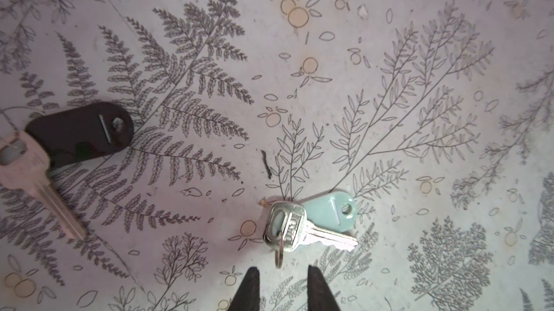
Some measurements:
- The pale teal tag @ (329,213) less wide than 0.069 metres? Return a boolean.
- True
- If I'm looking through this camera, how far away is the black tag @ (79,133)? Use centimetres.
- 10.3 centimetres.
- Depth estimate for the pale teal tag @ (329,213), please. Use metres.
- 0.130 metres.
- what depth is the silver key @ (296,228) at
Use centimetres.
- 12.7 centimetres.
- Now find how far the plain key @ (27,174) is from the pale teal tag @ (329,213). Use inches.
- 5.7 inches.
